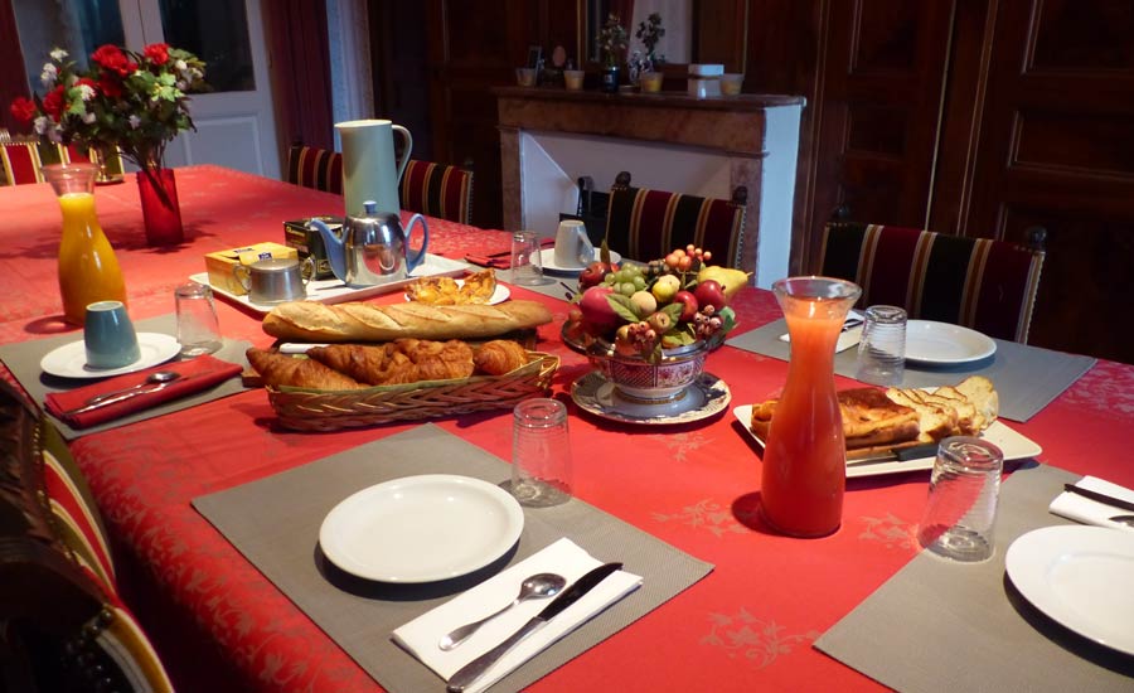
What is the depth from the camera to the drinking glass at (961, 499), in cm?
81.2
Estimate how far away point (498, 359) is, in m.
1.13
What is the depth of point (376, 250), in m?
1.62
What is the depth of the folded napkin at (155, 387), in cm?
117.1
